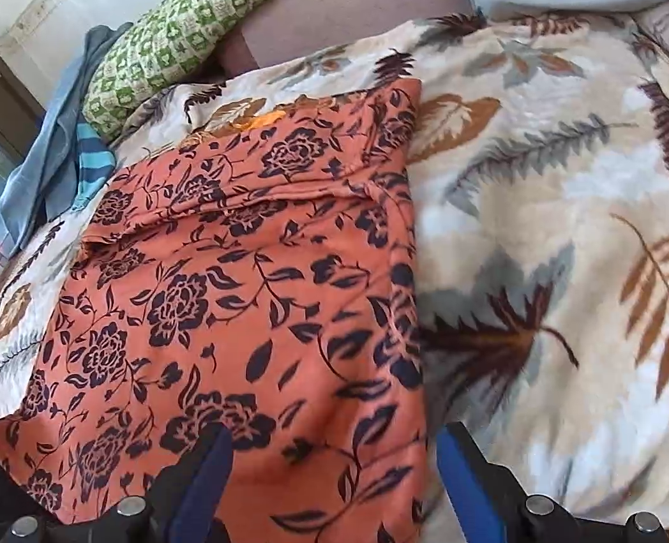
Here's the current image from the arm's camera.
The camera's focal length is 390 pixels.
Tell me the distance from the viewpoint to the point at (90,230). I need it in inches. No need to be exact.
18 in
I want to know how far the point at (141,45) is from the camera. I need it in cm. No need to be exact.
65 cm
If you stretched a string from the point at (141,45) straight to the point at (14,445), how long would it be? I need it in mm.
752 mm
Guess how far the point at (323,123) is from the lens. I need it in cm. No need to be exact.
43 cm
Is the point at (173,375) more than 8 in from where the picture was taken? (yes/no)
yes
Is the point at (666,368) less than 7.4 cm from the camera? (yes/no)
no
